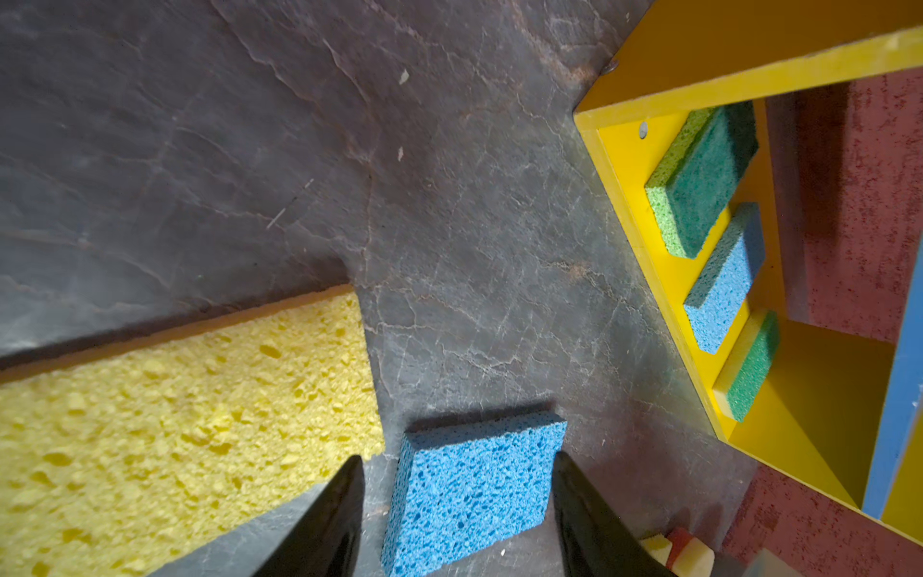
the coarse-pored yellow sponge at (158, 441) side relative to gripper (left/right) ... Left.
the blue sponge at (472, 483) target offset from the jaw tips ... 0.4 inches right; 3.9 inches down; 2.5 inches forward.
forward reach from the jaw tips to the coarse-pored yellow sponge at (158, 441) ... 0.6 inches.
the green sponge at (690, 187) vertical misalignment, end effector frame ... 1.8 inches up.
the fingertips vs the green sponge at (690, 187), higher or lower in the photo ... Lower.
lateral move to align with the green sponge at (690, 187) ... 6.4 inches right.
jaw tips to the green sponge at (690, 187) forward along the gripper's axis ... 6.4 inches.
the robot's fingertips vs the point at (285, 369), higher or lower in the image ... Lower.
